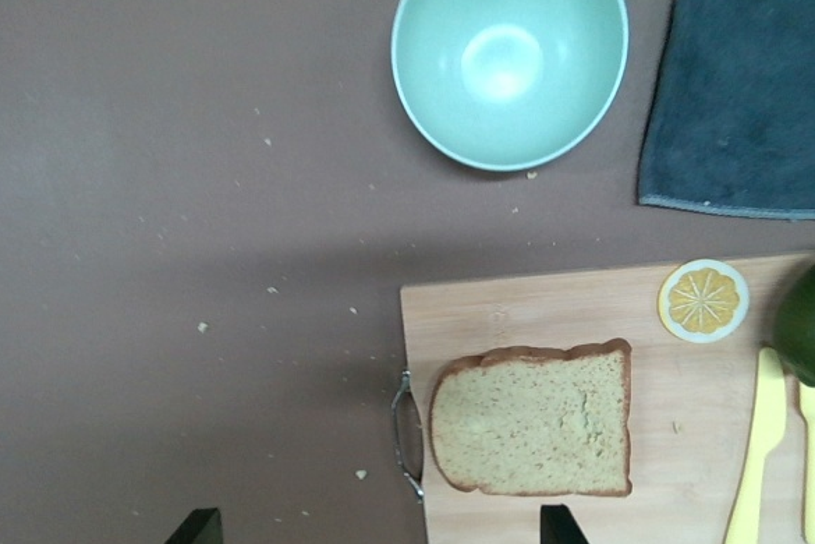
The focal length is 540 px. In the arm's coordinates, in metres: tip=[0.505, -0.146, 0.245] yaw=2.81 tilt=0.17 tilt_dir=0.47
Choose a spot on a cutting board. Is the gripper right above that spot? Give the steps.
Cutting board: at (691, 388)
Where the gripper would land: (439, 322)
Offset right in the image ~ 0.181 m
Offset up in the image ~ -0.047 m
Image right, in the arm's axes = (cos(yaw), sin(yaw)) = (cos(2.81), sin(2.81)) = (-0.946, 0.326)
Image up, in the arm's axes = (-sin(yaw), cos(yaw)) = (-0.326, -0.946)
Move = offset right * image right + offset up * image up = 0.181 * (-0.946, 0.326) + (-0.047) * (-0.326, -0.946) = (-0.156, 0.103) m
Target = tip + move = (0.505, -0.146) + (-0.156, 0.103) = (0.349, -0.043) m
Length of the move = sqrt((-0.156)**2 + 0.103**2) = 0.187 m
Lined up (within 0.02 m)? 0.187 >= 0.02, so no
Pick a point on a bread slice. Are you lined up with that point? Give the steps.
Bread slice: at (528, 420)
Where the gripper would land: (439, 322)
Offset right in the image ~ 0.066 m
Offset up in the image ~ -0.076 m
Image right, in the arm's axes = (cos(yaw), sin(yaw)) = (cos(2.81), sin(2.81)) = (-0.946, 0.326)
Image up, in the arm's axes = (-sin(yaw), cos(yaw)) = (-0.326, -0.946)
Move = offset right * image right + offset up * image up = 0.066 * (-0.946, 0.326) + (-0.076) * (-0.326, -0.946) = (-0.038, 0.093) m
Target = tip + move = (0.505, -0.146) + (-0.038, 0.093) = (0.467, -0.053) m
Length of the move = sqrt((-0.038)**2 + 0.093**2) = 0.100 m
Lined up (within 0.02 m)? 0.100 >= 0.02, so no
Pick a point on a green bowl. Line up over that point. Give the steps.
Green bowl: at (509, 67)
Where the gripper would land: (439, 322)
Offset right in the image ~ 0.045 m
Offset up in the image ~ 0.170 m
Image right, in the arm's axes = (cos(yaw), sin(yaw)) = (cos(2.81), sin(2.81)) = (-0.946, 0.326)
Image up, in the arm's axes = (-sin(yaw), cos(yaw)) = (-0.326, -0.946)
Move = offset right * image right + offset up * image up = 0.045 * (-0.946, 0.326) + 0.170 * (-0.326, -0.946) = (-0.098, -0.146) m
Target = tip + move = (0.505, -0.146) + (-0.098, -0.146) = (0.407, -0.292) m
Length of the move = sqrt((-0.098)**2 + (-0.146)**2) = 0.176 m
Lined up to begin with (within 0.02 m)? 0.176 >= 0.02, so no
